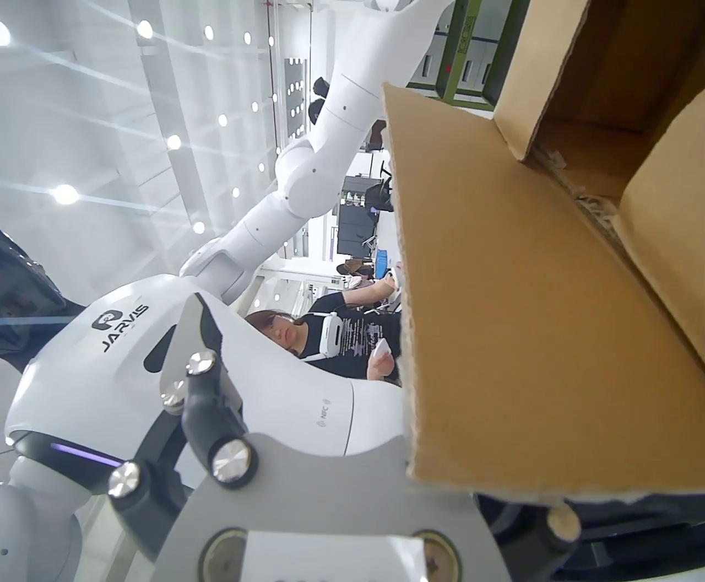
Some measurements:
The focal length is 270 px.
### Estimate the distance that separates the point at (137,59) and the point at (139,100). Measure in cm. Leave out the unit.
55

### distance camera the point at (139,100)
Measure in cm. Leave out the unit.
360

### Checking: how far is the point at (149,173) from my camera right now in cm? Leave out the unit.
402

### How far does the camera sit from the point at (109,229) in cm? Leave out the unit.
363

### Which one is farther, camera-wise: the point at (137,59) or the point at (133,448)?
point at (137,59)

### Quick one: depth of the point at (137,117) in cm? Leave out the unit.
365

